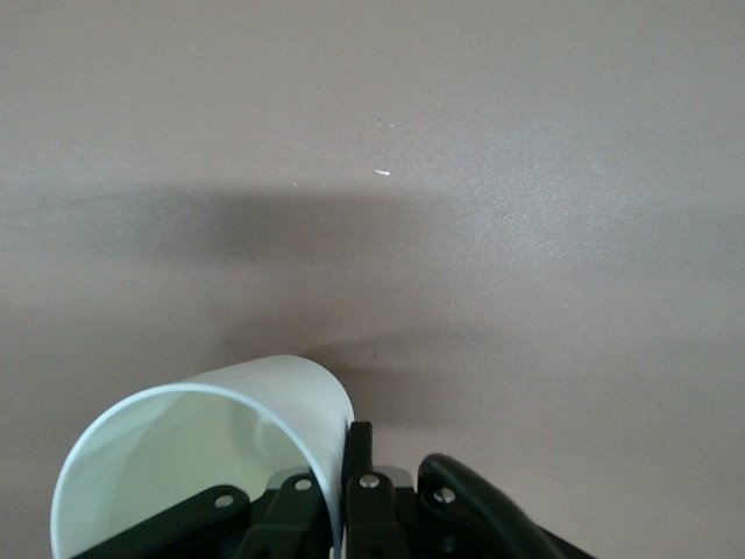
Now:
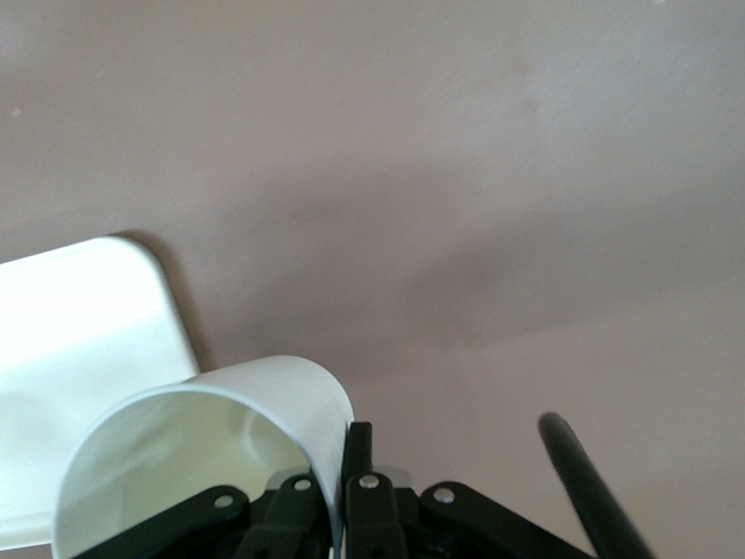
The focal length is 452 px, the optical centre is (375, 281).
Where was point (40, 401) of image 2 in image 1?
out of view
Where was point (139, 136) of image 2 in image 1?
out of view
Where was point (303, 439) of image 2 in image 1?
moved
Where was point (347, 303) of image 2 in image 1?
out of view
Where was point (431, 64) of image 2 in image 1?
[113, 142]
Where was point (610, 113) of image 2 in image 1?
[302, 276]
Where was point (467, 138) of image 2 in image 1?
[134, 242]
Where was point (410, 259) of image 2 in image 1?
[32, 360]
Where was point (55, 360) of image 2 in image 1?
out of view
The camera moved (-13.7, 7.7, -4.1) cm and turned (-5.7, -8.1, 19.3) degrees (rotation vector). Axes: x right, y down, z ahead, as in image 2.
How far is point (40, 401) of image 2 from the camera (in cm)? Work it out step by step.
Same point in image 1: out of view, so can't triangulate
Estimated depth: about 33.6 cm
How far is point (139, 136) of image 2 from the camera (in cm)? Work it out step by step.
Same point in image 1: out of view, so can't triangulate
Estimated depth: about 28.0 cm
